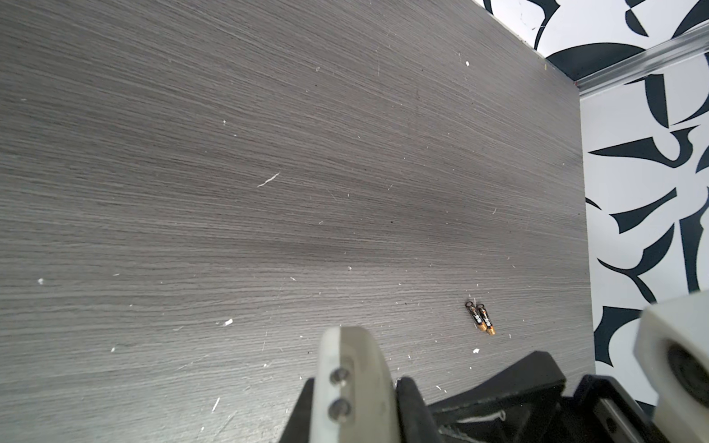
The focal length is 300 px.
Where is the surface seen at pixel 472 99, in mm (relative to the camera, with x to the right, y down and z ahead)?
(179, -170, 456)

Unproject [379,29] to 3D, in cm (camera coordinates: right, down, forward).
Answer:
(3.1, -21.5, 36.6)

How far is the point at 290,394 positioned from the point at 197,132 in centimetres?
22.2

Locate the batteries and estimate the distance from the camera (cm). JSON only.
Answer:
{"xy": [480, 318], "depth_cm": 40.4}

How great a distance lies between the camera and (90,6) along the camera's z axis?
217 mm

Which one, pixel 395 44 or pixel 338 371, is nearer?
pixel 338 371

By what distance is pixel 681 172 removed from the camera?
1.871 ft

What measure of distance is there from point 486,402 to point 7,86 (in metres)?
0.326

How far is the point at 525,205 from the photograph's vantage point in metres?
0.507

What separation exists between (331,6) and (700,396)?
0.383 metres

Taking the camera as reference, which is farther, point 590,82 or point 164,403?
point 590,82

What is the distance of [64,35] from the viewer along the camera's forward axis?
0.207 metres

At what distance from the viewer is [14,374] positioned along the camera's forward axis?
0.180 meters

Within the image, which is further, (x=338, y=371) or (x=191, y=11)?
(x=191, y=11)

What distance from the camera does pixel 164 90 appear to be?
0.236 metres

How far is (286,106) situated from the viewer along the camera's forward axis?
0.290 metres

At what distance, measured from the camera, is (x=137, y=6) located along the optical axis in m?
0.232

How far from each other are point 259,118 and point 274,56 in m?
0.062
